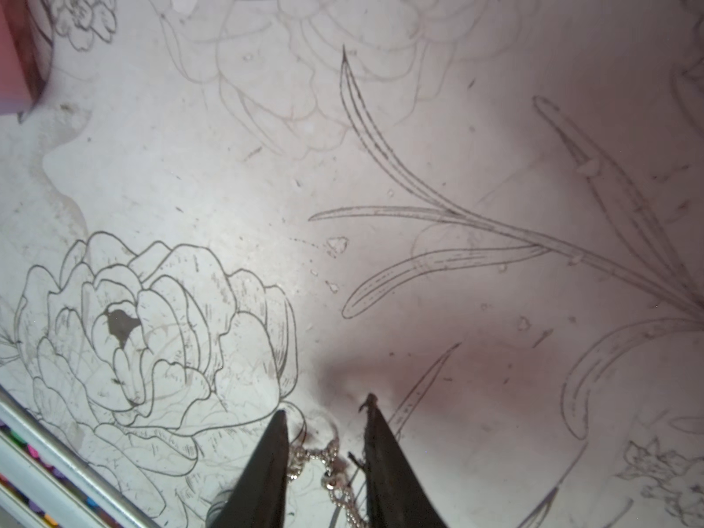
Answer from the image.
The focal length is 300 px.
Operator: What's the spatial distance between the spot at 199,115 and the spot at 463,232 (centimetres)?
Robot: 9.4 centimetres
Operator: how far the spot at 78,286 from the spot at 8,339
(Unit: centimetres)
Robot: 5.0 centimetres
Operator: What's the length of the vector from the spot at 451,61 to the spot at 241,257 (centimetres)?
Robot: 8.7 centimetres
Operator: Of the spot at 199,115 and the spot at 8,339, which sits deeper in the scene?
Robot: The spot at 8,339
Operator: distance camera the spot at 451,61
(Unit: centimetres)
Robot: 8.7 centimetres
Operator: Looking at this photo, what's the depth of the spot at 463,232 (centimetres)?
Robot: 9.7 centimetres
Operator: How far does the spot at 441,155 lie from the point of view of this shot (centimetres)?
Robot: 9.3 centimetres
